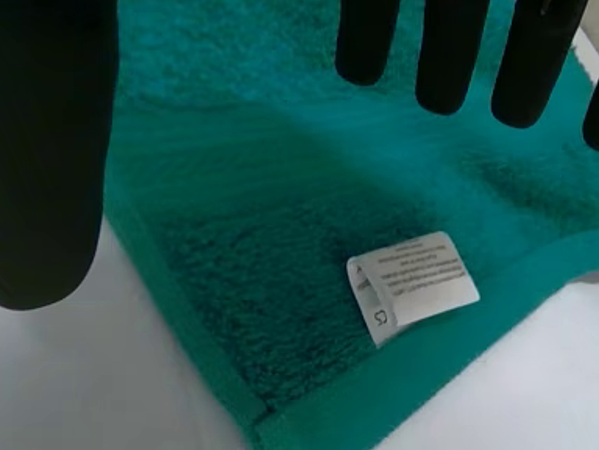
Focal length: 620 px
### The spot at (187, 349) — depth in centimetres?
around 13.8 centimeters

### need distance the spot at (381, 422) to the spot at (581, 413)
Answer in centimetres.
around 10.1 centimeters

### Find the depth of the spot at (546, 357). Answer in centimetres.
around 21.8 centimeters

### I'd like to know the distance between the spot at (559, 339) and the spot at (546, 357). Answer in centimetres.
around 1.6 centimeters

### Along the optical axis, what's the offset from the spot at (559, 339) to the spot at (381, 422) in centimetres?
around -7.5 centimeters

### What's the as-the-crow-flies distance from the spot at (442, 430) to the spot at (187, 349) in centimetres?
around 7.7 centimeters

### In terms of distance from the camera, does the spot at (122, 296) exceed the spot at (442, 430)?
no

